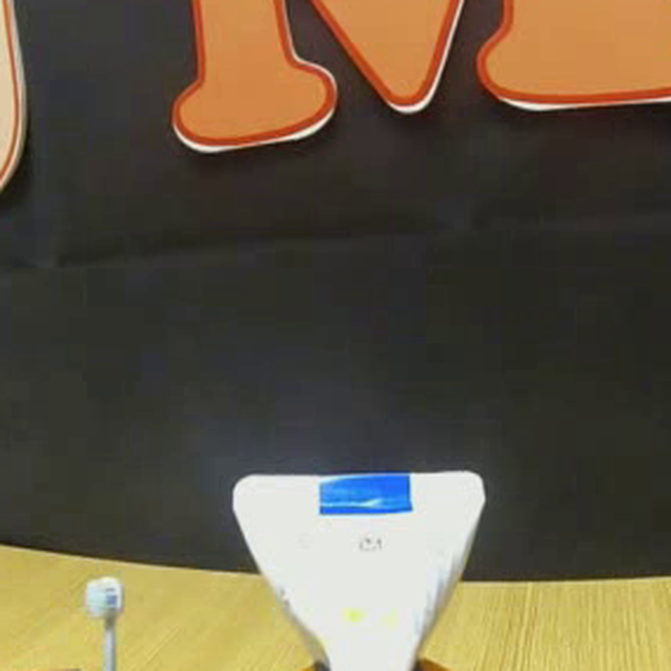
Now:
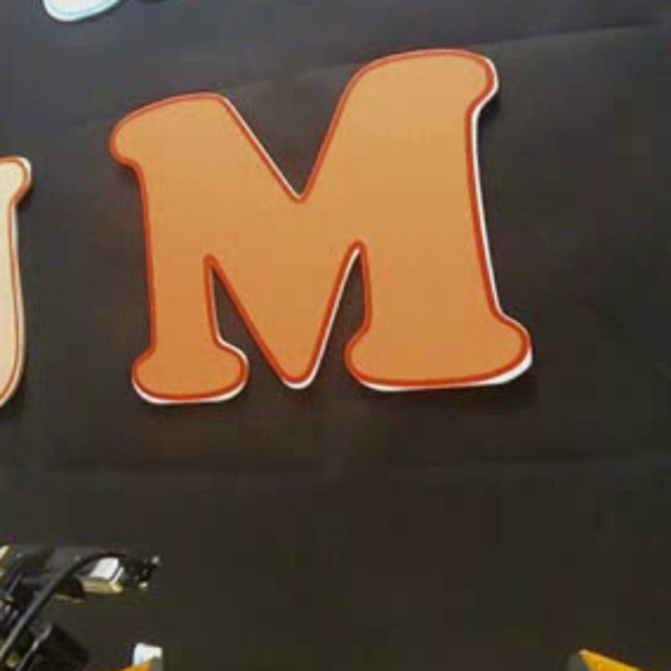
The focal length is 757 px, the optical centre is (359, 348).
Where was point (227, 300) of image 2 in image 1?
[304, 5]
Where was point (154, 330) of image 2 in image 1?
[201, 58]
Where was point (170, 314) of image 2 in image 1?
[224, 34]
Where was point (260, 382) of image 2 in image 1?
[355, 109]
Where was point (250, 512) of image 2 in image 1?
[342, 295]
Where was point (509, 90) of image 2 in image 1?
out of view
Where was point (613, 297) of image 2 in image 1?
out of view
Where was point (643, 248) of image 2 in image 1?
out of view
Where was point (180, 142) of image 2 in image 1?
out of view
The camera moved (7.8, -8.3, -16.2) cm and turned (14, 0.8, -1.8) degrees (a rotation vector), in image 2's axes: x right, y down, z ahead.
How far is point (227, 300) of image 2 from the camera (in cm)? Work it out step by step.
Same point in image 1: (304, 5)
Lens distortion: too large to triangulate
Depth ≈ 64.0 cm
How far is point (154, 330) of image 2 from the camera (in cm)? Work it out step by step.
Same point in image 1: (201, 58)
Lens distortion: too large to triangulate
Depth ≈ 66.6 cm
